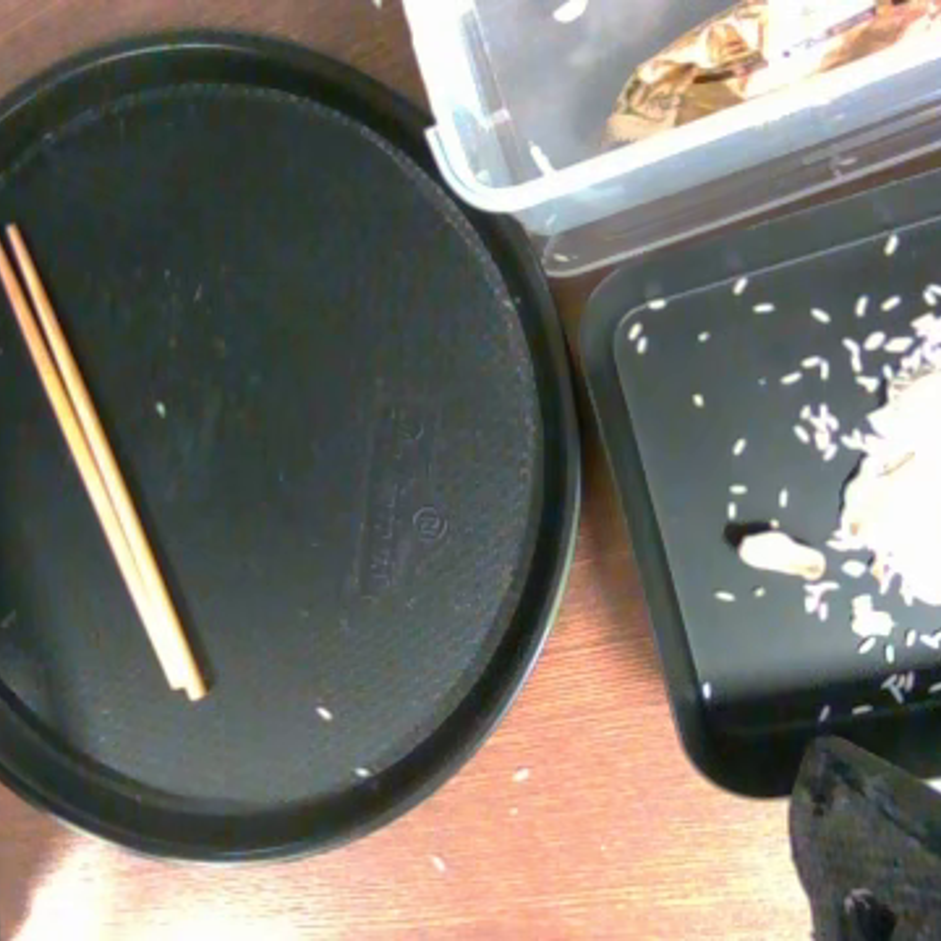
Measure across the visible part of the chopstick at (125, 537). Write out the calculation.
Real span ~ 20.9 cm
Edges: (26, 292), (192, 699)
Span in the image = sqrt((192 - 26)**2 + (699 - 292)**2) = 440 px
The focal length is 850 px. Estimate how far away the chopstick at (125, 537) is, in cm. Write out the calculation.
Distance from the camera = focal length * real span / span in the image = 850 * 20.9 / 440 = 40.4 cm
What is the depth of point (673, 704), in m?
0.32
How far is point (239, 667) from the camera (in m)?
0.39
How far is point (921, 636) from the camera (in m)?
0.30
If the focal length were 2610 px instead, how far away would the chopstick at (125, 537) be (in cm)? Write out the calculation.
Distance from the camera = focal length * real span / span in the image = 2610 * 20.9 / 440 = 124.0 cm
